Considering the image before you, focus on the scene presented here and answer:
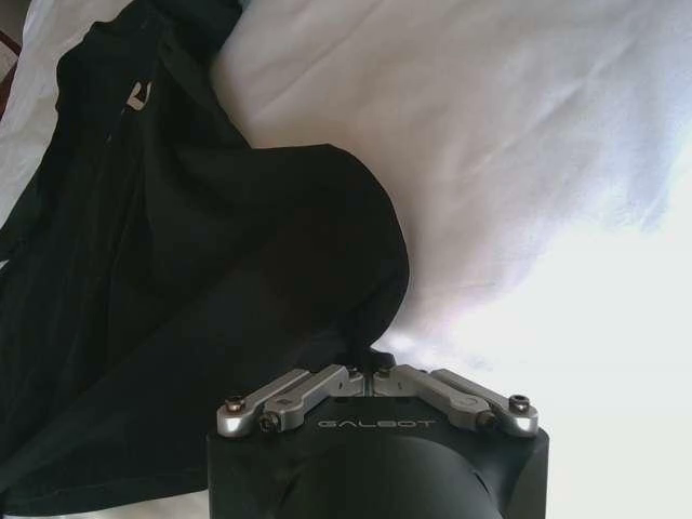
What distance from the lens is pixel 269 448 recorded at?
0.11m

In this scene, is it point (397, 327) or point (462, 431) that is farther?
point (397, 327)

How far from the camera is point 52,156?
20.02 inches

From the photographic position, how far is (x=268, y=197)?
0.864ft

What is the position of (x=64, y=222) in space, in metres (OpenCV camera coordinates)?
(-0.303, -0.045, 0.459)

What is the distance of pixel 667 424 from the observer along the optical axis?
6.11 inches

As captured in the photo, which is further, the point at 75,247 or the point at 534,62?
the point at 75,247

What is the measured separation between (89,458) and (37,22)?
1374mm

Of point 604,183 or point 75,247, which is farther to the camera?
point 75,247

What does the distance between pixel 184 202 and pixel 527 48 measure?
0.22 metres

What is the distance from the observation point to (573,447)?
6.53 inches

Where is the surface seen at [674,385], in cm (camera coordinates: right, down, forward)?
(12.3, 4.5, 15.6)

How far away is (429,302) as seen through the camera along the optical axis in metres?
0.20

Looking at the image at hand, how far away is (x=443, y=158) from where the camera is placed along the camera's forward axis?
214 mm

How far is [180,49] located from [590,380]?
35.0cm

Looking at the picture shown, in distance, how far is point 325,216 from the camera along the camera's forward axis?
0.775 feet

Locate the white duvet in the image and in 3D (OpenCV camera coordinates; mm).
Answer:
(562,162), at (95, -44, 181)

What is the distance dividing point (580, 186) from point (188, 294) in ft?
0.76
